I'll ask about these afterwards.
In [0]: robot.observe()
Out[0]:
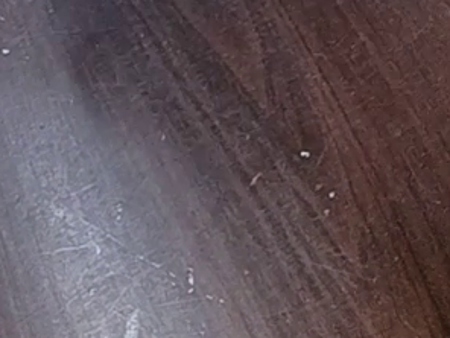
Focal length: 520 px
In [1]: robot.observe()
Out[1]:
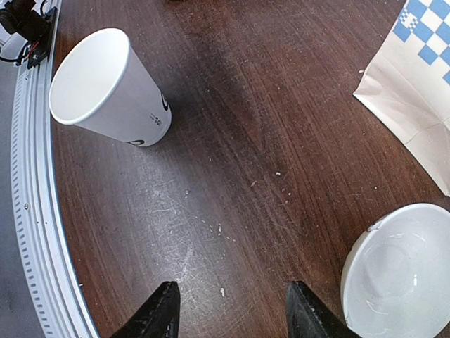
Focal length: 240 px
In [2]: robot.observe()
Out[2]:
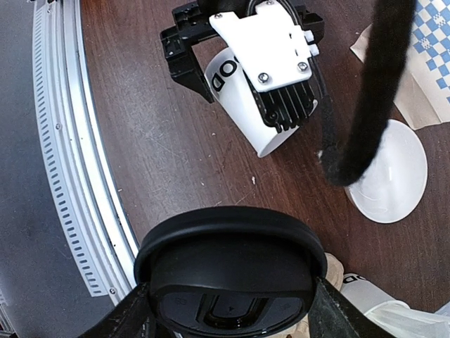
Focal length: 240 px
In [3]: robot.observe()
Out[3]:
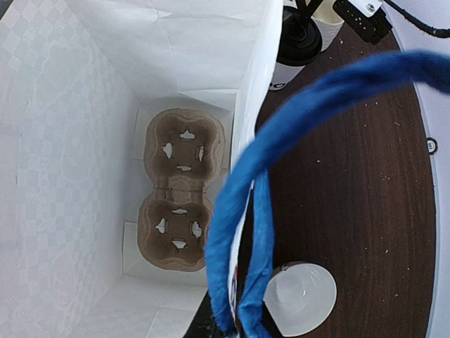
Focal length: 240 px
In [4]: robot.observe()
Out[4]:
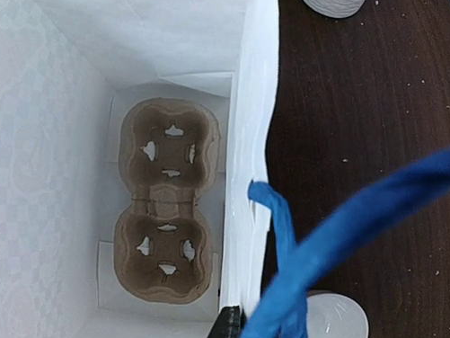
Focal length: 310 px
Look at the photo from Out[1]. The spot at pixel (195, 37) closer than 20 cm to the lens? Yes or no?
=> no
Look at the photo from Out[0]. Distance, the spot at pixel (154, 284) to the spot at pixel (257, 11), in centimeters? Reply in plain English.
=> I'd say 13.9 cm.
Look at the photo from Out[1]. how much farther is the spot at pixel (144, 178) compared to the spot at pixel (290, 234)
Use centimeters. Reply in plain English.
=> 3.9 cm farther.
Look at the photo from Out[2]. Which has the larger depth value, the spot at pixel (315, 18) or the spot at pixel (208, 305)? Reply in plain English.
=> The spot at pixel (315, 18) is the farther one.
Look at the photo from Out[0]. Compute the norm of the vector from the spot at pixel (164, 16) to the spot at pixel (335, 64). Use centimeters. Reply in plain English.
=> It's about 9.1 cm.
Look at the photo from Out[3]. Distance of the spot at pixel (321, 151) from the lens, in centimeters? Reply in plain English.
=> The spot at pixel (321, 151) sits about 36.7 cm away.
